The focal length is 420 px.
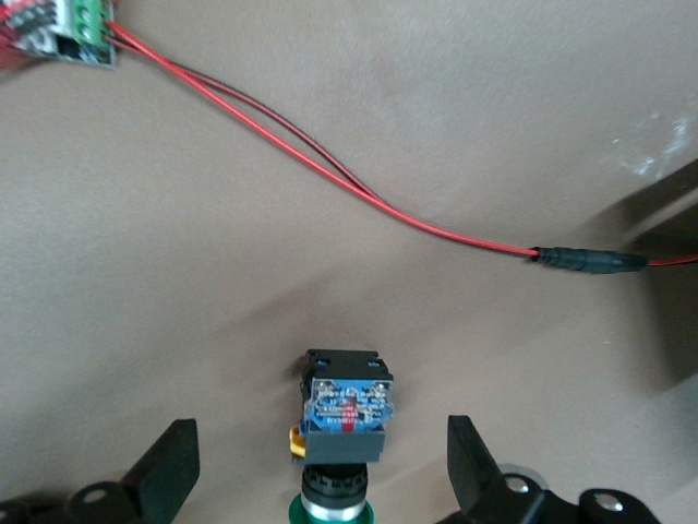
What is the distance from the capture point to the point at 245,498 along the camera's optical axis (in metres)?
0.203

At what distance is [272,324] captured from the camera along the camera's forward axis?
7.32 inches

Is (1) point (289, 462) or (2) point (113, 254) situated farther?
(1) point (289, 462)

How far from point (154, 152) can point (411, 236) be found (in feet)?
0.360

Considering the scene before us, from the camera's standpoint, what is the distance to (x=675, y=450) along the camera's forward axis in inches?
9.72

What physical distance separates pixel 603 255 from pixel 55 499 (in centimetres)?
27.5

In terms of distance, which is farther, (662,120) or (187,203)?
(662,120)

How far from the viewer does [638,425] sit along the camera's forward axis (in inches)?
9.36

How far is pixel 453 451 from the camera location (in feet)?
0.473

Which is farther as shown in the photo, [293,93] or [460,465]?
[293,93]

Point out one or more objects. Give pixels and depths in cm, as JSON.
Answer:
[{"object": "green-capped button", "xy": [344, 420], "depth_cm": 17.2}]

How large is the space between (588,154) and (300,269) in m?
0.142

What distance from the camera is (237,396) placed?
19.1cm

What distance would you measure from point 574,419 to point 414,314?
4.50 inches

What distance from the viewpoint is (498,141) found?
0.607 feet

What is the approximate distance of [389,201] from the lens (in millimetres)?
182

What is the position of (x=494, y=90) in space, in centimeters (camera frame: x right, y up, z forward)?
(6.1, 7.5, 17.9)

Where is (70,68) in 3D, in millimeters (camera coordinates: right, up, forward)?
(-100, 71, 149)
